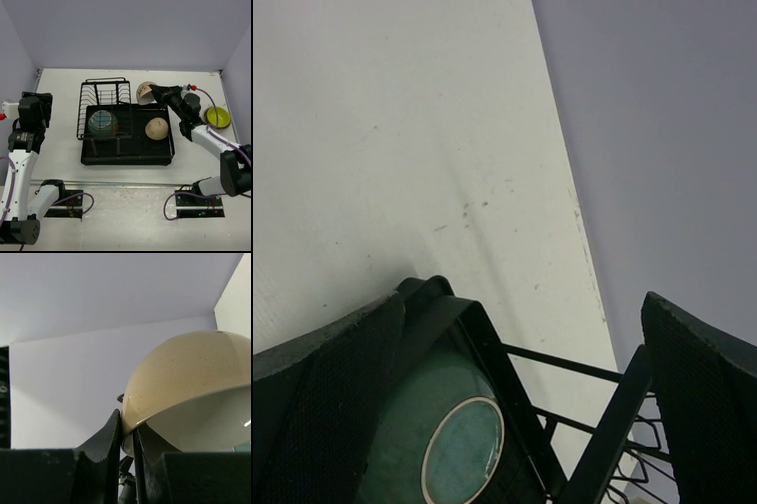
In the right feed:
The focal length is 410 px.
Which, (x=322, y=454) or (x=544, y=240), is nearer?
(x=322, y=454)

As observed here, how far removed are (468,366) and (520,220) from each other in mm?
250

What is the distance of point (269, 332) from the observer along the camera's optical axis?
345mm

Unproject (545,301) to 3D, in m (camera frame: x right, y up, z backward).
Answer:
(0.063, -0.075, -0.628)

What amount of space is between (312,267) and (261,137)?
0.356 ft

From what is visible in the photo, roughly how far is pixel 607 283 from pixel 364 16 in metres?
0.561

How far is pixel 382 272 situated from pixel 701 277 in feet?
1.573

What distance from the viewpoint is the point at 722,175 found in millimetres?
524

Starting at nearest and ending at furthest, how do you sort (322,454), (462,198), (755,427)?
(755,427) → (322,454) → (462,198)

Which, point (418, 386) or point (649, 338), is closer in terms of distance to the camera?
point (649, 338)

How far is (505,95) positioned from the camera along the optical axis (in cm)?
53.0

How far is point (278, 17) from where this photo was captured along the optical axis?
0.336 meters

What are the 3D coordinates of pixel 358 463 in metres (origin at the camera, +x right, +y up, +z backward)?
(-0.041, -0.060, -0.119)

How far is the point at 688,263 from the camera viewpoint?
62.8cm

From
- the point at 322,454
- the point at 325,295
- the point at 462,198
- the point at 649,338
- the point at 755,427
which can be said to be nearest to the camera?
the point at 755,427

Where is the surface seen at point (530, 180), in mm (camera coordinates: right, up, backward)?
(36, 100, -579)

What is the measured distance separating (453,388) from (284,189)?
0.691ft

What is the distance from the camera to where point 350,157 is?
38.6 centimetres

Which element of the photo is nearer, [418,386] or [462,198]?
[418,386]

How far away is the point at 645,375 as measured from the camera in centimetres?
25.0

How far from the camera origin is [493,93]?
0.515 meters

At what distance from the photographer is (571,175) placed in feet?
2.200

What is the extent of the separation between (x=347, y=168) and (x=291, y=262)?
3.77 inches
